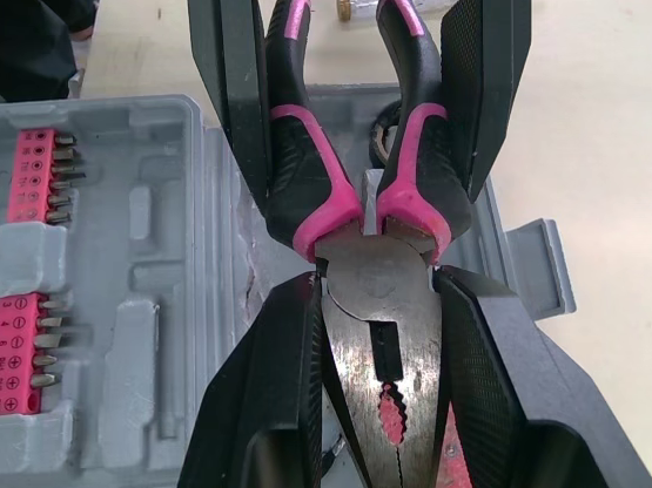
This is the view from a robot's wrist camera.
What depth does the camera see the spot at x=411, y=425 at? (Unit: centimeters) 7.8 centimeters.
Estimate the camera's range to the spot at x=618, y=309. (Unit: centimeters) 20.5 centimeters.
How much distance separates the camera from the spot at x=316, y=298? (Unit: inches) 3.3 inches.
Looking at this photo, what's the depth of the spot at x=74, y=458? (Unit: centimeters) 17.5 centimeters.
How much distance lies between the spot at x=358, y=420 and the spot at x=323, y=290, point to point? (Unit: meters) 0.025 meters.
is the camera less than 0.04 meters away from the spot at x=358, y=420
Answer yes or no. No.
